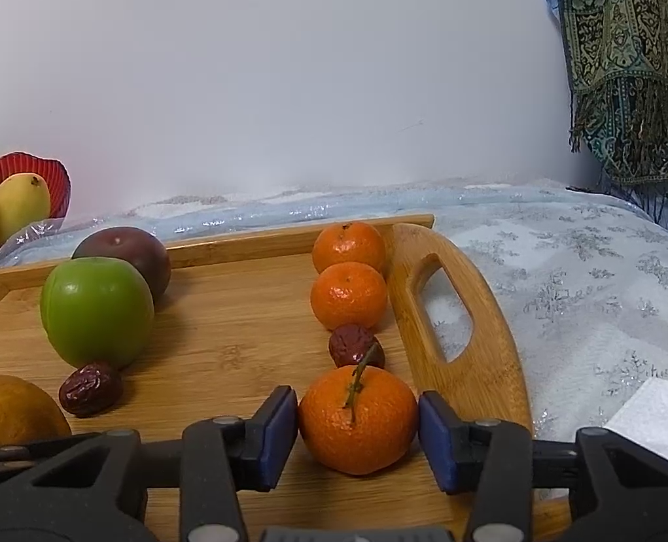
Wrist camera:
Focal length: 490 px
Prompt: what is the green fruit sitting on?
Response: the wooden tray

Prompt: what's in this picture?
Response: a robot gripper is reaching over a wooden tray with fruit on it, set on a pale patterned cloth in front of a plain wall.

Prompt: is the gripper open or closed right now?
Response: it's partly open, with its jaws on either side of an orange fruit.

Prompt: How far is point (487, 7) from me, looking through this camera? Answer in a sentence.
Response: Point (487, 7) sits about 59.9 centimetres away.

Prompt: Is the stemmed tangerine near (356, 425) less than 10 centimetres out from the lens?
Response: no

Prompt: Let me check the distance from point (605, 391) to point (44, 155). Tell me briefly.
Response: 78.9 centimetres or so.

